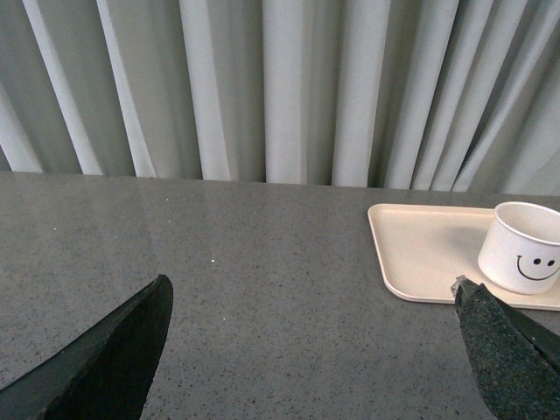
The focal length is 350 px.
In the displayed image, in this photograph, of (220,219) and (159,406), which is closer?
(159,406)

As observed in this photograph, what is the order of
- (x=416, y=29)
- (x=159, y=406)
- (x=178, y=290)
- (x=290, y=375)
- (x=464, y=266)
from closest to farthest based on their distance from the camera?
(x=159, y=406) < (x=290, y=375) < (x=178, y=290) < (x=464, y=266) < (x=416, y=29)

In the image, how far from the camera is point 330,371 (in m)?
0.341

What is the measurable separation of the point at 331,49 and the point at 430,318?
1.463 ft

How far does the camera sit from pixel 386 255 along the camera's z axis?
502mm

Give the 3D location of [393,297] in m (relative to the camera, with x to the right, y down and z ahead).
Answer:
(0.140, 0.102, 0.429)

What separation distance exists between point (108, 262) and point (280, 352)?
28.4cm

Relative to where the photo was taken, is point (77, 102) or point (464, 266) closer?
point (464, 266)

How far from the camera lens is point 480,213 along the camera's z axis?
1.977 feet

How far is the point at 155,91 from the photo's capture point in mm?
634

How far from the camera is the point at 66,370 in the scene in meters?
0.064

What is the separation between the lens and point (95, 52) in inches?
23.94

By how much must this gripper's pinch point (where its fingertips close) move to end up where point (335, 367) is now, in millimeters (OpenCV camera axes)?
(47, 129, 243)

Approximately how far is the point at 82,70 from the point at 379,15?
51.5 centimetres

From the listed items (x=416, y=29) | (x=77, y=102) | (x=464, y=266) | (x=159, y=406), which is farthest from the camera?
(x=77, y=102)

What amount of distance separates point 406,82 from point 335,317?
0.414 m

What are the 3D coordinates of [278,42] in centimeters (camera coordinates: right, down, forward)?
(-0.2, -27.3, 55.0)

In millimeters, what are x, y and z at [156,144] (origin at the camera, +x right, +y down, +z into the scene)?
(-243, -138, 686)

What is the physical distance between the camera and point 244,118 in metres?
0.669

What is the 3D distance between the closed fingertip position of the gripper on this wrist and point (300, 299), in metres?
0.335

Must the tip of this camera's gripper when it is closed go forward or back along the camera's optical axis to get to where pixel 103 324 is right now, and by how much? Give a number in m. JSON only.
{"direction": "back", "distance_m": 0.025}

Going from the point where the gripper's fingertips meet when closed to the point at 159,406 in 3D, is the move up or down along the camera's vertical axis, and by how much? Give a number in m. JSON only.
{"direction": "down", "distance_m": 0.149}

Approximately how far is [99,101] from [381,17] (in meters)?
0.525

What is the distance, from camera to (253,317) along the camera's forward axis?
1.313 feet

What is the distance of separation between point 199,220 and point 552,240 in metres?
0.494

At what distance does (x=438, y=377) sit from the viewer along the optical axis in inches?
13.24

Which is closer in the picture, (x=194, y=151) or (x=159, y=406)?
(x=159, y=406)
